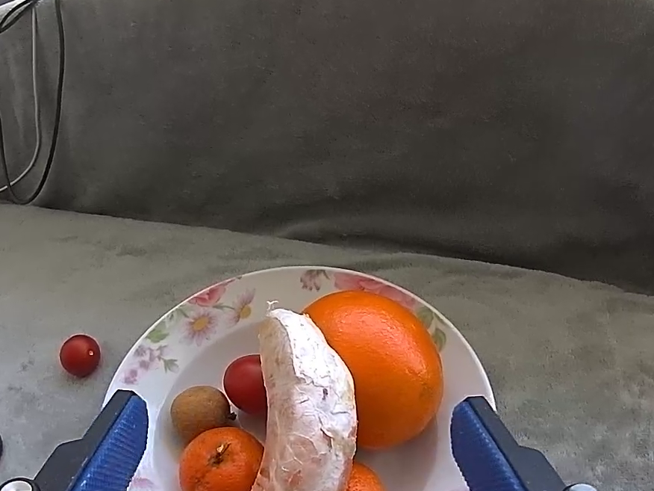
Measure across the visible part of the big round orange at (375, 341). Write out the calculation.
Actual span ≈ 6.7 cm
Endpoints: (354, 290), (414, 437)
Span in the image = sqrt((414 - 354)^2 + (437 - 290)^2) = 159 px
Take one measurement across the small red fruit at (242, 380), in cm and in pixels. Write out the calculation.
Actual span ≈ 2.7 cm
Endpoints: (238, 358), (249, 413)
Span in the image = sqrt((249 - 238)^2 + (413 - 358)^2) = 56 px
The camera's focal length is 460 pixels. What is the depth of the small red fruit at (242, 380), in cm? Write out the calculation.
Depth = focal length * actual span / span in the image = 460 * 2.7 / 56 = 22.2 cm
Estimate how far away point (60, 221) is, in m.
0.371
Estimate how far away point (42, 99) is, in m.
0.323
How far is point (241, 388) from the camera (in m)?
0.211
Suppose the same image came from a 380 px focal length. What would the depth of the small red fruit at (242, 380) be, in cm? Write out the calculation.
Depth = focal length * actual span / span in the image = 380 * 2.7 / 56 = 18.3 cm
